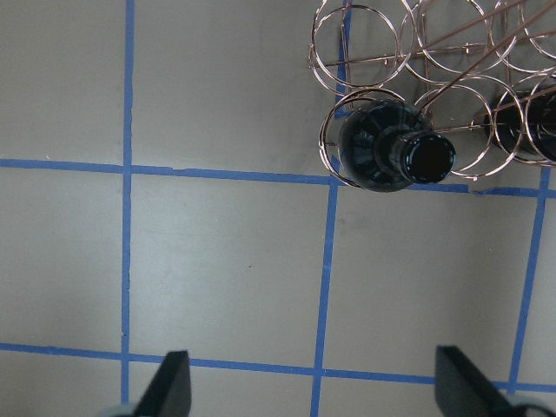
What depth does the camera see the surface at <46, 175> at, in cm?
48.2 cm

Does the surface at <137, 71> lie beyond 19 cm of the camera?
Yes

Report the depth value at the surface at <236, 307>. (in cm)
49.4 cm

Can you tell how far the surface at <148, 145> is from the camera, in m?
0.471 m

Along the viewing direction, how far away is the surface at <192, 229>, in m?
0.483 m

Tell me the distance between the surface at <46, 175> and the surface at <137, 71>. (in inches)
6.6 in

